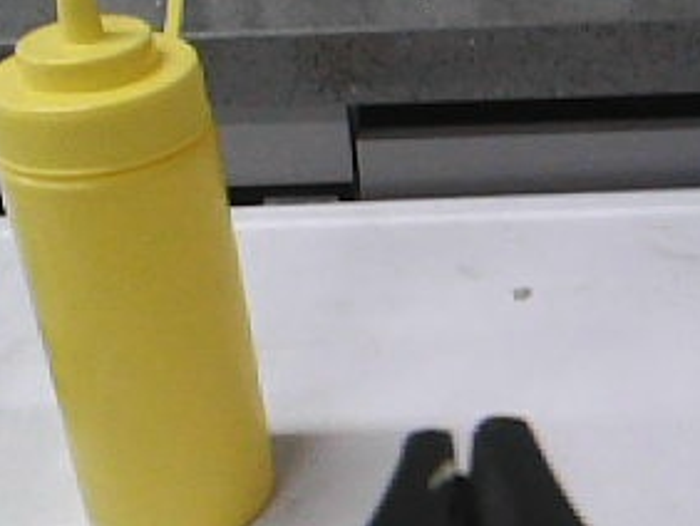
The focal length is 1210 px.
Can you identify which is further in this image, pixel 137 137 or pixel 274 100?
pixel 274 100

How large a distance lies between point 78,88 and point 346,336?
0.662 feet

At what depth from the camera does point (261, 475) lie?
41.3 centimetres

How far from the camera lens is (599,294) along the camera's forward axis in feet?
1.659

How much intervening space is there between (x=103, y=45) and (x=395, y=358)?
0.198 metres

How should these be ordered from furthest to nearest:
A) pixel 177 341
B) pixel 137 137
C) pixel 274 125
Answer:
pixel 274 125 > pixel 177 341 > pixel 137 137

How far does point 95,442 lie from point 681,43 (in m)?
0.309

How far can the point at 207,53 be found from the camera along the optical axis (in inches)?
22.29

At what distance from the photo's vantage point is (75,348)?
1.183 ft

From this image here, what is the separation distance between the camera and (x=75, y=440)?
386 mm

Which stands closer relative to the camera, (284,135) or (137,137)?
(137,137)

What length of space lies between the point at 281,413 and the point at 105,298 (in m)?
0.131

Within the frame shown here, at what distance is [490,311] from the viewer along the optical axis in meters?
0.505

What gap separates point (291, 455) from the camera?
0.441m

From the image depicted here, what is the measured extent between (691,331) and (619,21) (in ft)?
0.483

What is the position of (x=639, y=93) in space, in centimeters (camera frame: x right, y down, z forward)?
(13.3, -7.8, 54.5)

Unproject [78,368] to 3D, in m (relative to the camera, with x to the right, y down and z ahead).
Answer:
(-0.077, 0.030, 0.365)

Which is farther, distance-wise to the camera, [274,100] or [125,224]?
[274,100]

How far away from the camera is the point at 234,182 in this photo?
2.029ft

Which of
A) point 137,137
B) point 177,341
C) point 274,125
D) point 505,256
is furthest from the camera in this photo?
point 274,125

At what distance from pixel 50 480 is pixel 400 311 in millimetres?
151

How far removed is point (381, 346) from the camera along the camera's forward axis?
49.4cm

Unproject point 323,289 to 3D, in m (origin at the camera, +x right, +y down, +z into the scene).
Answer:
(-0.011, 0.011, 0.536)
